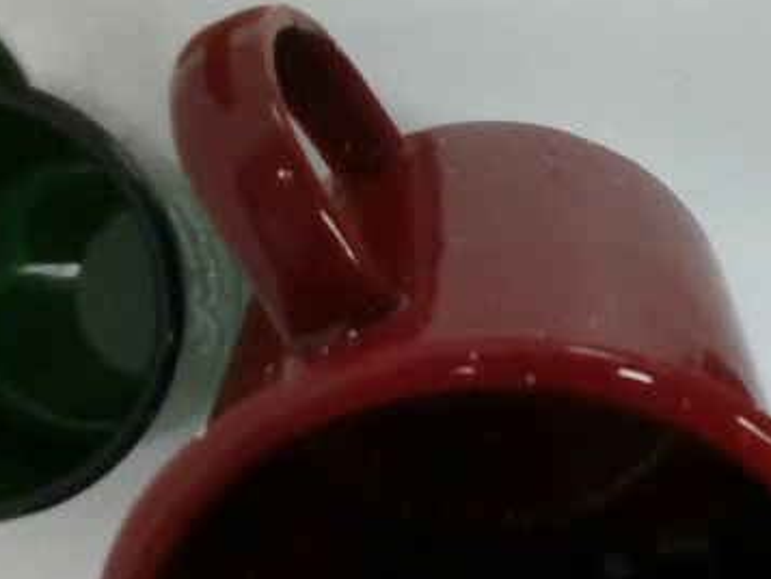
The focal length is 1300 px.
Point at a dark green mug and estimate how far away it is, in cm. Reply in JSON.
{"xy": [20, 327], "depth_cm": 33.5}
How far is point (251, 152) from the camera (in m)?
0.134
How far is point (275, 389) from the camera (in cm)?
13.2
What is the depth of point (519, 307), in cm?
13.9
